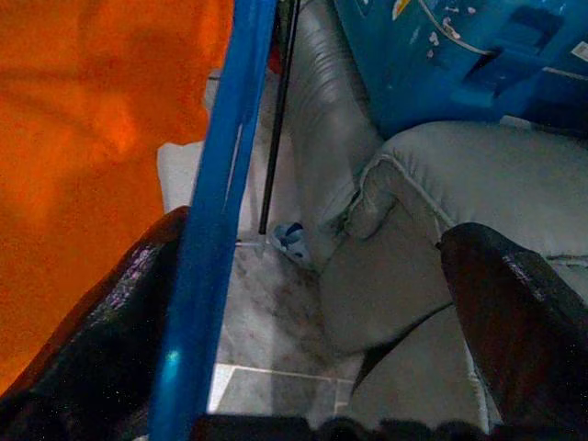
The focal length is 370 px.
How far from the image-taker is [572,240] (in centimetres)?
32.7

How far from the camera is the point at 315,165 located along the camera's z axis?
2.119 feet

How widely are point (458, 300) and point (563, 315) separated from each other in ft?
0.097

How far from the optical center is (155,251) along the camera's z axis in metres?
0.071

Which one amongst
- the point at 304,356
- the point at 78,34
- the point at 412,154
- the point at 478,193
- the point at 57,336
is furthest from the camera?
the point at 304,356

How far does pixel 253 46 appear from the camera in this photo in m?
0.102

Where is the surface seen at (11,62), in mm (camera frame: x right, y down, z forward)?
(-131, -70, 170)

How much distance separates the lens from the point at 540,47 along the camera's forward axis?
40.9 cm

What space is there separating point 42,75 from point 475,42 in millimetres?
403

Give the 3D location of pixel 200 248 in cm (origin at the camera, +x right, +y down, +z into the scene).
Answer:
(-1.9, 0.6, 7.3)

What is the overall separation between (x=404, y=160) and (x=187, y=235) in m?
0.389

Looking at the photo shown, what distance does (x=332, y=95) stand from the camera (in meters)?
0.654

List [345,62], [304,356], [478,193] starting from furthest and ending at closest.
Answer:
[304,356]
[345,62]
[478,193]

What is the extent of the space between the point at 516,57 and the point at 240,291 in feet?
2.171

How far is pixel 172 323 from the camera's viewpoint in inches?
2.63

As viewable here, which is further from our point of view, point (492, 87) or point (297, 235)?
point (297, 235)

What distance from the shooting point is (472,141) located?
1.354 ft

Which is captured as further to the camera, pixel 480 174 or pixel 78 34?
pixel 480 174

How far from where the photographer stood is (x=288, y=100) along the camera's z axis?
0.810 metres

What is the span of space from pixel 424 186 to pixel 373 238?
18.4 centimetres

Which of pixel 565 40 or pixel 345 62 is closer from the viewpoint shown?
pixel 565 40

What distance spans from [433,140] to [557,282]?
382mm

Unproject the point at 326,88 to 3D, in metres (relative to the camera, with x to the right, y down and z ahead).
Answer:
(0.056, -0.229, 0.671)
